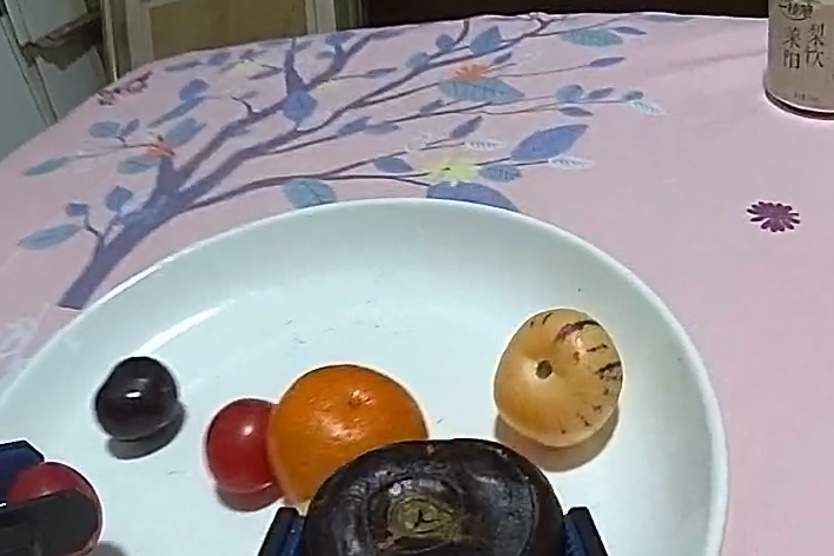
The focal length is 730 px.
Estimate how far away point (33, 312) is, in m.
0.35
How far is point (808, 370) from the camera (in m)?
0.24
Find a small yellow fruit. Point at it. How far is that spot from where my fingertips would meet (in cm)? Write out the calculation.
Where the fingertips would meet: at (443, 545), depth ~ 12.9 cm
Small yellow fruit: at (558, 374), depth ~ 20.9 cm
Ahead = object depth - fingertip depth = 20.9 - 12.9 = 8.0 cm
Right of the fingertips ~ 3.4 cm
Down from the fingertips ~ -2.8 cm
Straight-line distance = sqrt(ahead**2 + right**2 + down**2) = sqrt(8.0**2 + 3.4**2 + (-2.8)**2) = 9.1 cm
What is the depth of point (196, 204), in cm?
40.7
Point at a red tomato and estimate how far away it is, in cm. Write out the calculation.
Location: (238, 432)
Edges: (237, 400), (240, 496)
Span in the image = sqrt((240 - 237)**2 + (496 - 400)**2) = 96 px
Real span ~ 3.1 cm
Distance = focal length * real span / span in the image = 730 * 3.1 / 96 = 23.6 cm
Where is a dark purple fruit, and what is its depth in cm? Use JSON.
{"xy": [428, 543], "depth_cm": 10.8}
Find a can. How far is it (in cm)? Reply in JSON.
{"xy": [820, 6], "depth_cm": 34.3}
